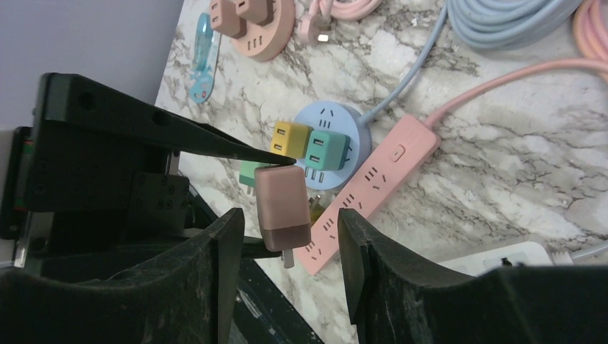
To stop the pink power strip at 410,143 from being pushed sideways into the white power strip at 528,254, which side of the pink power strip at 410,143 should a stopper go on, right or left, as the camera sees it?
Right
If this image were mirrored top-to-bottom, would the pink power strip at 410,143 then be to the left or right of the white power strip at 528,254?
Left
